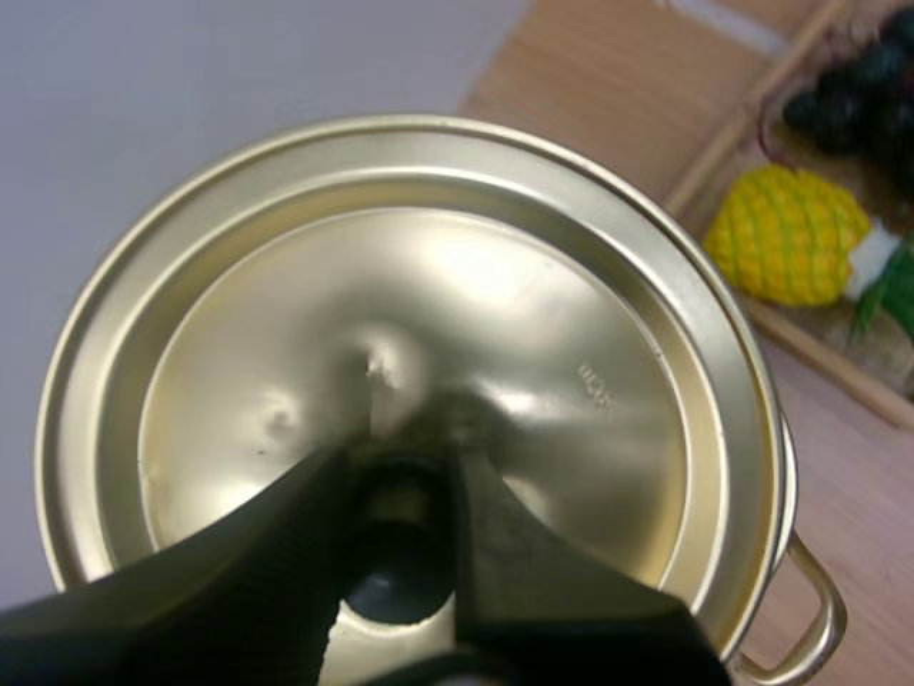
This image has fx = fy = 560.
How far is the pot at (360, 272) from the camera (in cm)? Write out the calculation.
Actual size ≈ 17.1 cm
Edge pixels: (66, 327), (785, 424)
Apparent size = √((785 - 66)² + (424 - 327)²) = 726 px
Distance from the camera = focal length · actual size / apparent size = 560 · 17.1 / 726 = 13.2 cm
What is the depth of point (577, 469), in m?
0.140
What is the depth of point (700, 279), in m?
0.128
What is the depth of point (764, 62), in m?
0.302
